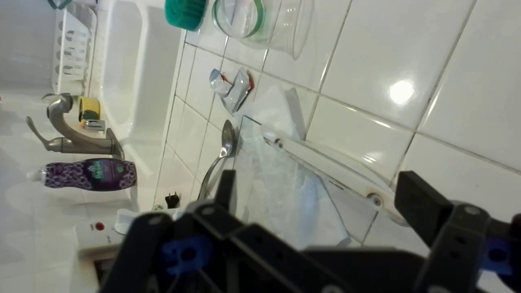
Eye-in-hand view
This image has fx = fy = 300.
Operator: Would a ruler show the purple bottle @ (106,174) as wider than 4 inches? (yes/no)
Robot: no
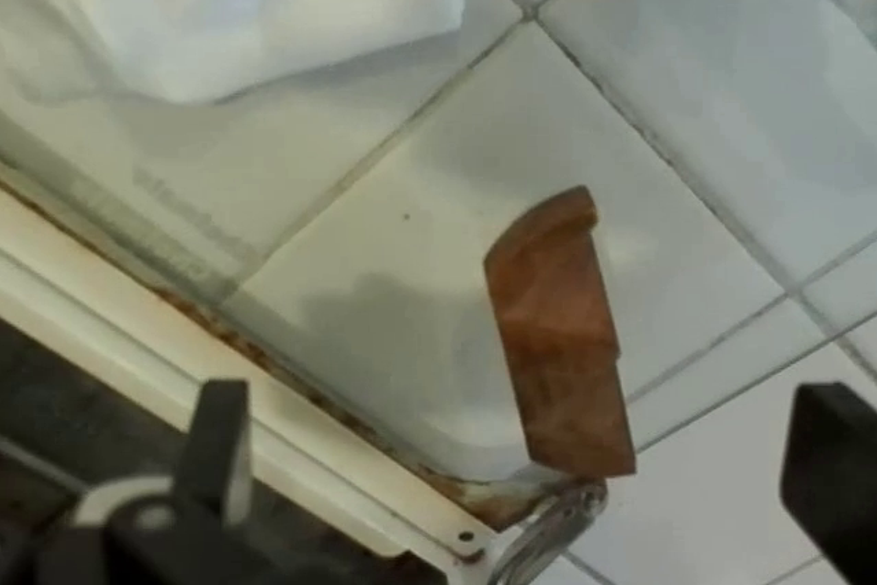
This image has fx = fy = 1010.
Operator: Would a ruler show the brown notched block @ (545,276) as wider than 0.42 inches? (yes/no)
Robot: yes
